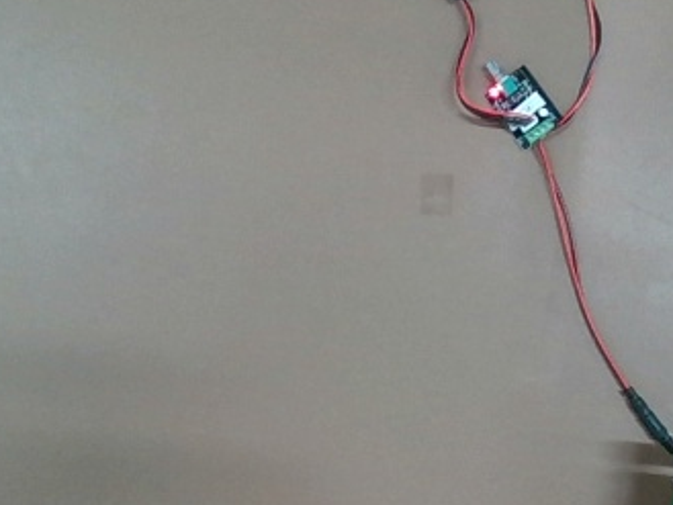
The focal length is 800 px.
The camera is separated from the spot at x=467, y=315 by 57.2 centimeters.
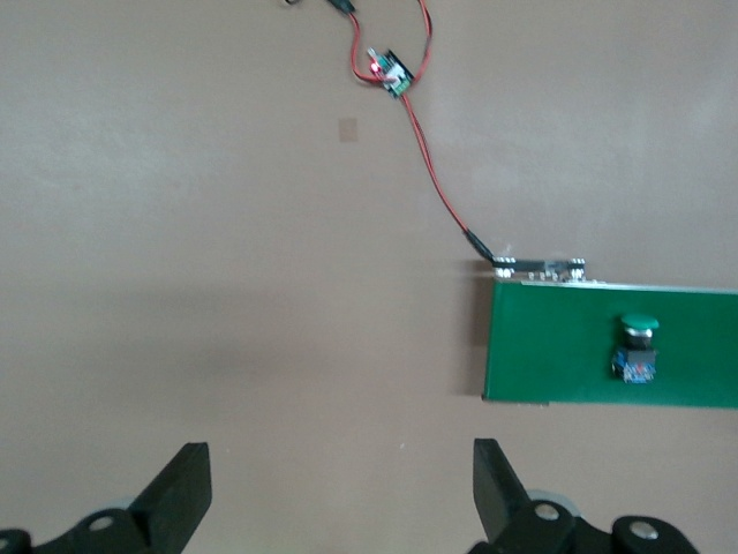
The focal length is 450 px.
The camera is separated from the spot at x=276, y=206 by 58.6 centimeters.
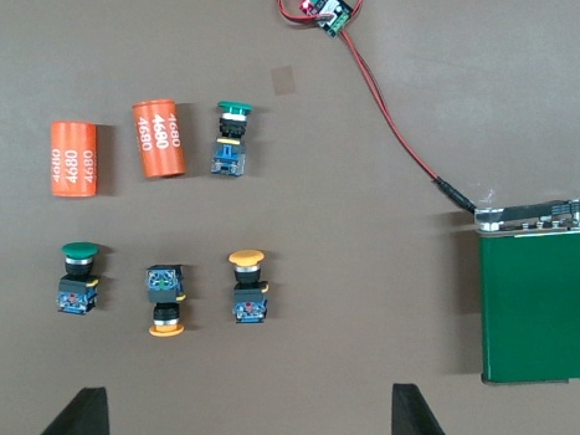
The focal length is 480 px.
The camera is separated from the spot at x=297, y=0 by 51.8 centimeters.
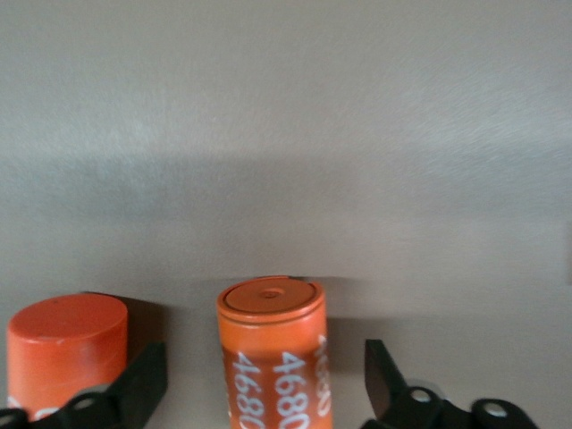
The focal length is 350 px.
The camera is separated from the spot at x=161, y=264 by 17.2 centimeters.
